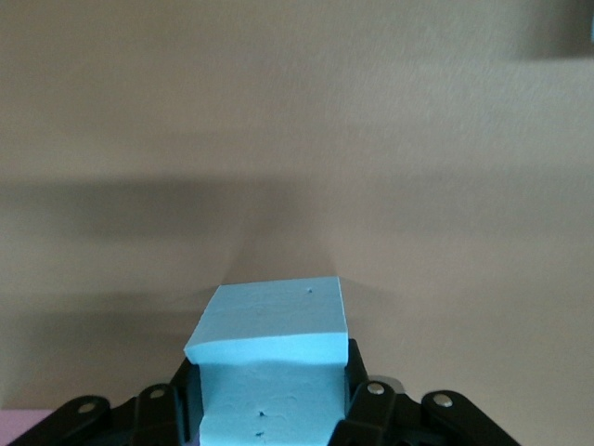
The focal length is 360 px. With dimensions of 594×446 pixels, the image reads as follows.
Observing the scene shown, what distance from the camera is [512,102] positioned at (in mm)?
160

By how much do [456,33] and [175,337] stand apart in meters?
0.200

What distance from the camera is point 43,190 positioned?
0.589 ft

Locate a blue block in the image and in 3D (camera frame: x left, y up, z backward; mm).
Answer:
(270, 372), at (10, -53, -128)

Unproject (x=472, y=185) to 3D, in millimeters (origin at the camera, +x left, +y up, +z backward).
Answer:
(-82, 18, -169)

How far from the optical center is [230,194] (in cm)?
17.3

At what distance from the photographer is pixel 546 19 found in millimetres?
152

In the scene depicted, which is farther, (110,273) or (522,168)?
(110,273)

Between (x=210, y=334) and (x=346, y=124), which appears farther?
(x=346, y=124)

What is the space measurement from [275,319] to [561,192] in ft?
0.476

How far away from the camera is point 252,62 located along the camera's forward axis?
0.160 metres

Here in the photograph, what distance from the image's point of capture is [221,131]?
0.167 meters

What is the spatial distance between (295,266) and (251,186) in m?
0.045

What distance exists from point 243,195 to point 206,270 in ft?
0.143

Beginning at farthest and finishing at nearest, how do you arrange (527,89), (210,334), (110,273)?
(110,273), (527,89), (210,334)

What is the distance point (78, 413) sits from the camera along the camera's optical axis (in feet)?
0.332

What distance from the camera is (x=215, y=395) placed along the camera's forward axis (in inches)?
5.10

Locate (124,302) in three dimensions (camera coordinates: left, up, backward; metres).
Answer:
(0.092, -0.041, -0.189)
